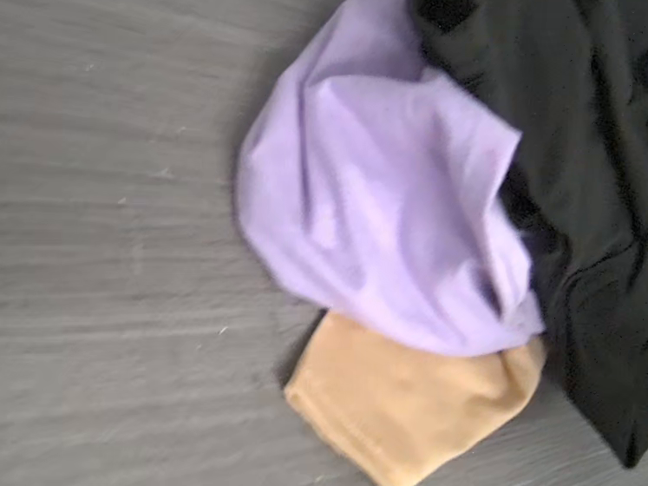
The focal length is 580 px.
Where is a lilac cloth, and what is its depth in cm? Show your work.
Position in the image: (376, 154)
Opposite edges: (302, 54), (485, 353)
Size in the image = √((485 - 302)² + (353 - 54)²) = 351 px
True size ≈ 16.3 cm
Distance = focal length × true size / size in the image = 580 × 16.3 / 351 = 26.9 cm
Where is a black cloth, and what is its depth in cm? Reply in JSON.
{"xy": [538, 5], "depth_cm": 27.4}
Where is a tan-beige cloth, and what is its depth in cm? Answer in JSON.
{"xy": [399, 406], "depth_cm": 27.5}
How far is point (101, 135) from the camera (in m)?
0.234
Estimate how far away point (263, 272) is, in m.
0.263
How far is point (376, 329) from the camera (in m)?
0.269
